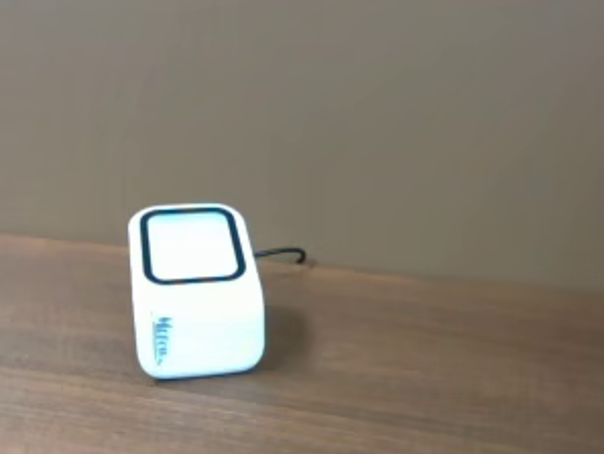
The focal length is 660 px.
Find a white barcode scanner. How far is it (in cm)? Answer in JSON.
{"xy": [196, 284], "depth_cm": 46.5}
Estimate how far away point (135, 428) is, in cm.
41.9
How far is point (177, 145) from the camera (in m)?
0.637
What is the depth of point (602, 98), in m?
0.544
